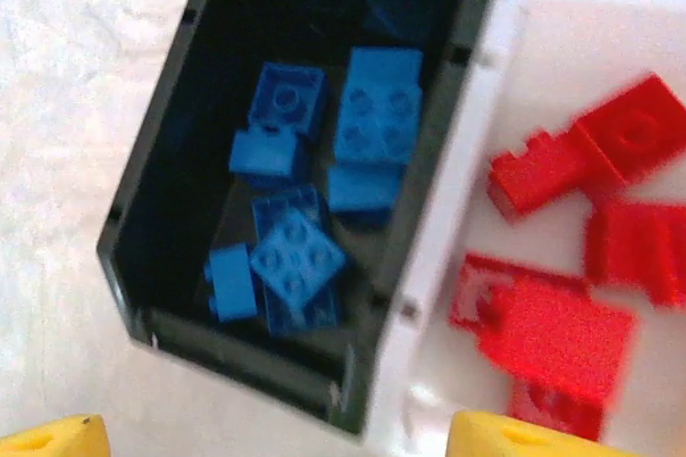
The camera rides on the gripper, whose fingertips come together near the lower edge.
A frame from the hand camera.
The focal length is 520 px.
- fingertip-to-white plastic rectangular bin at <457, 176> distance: 4.5 in
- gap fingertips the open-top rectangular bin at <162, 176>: 6.1 in
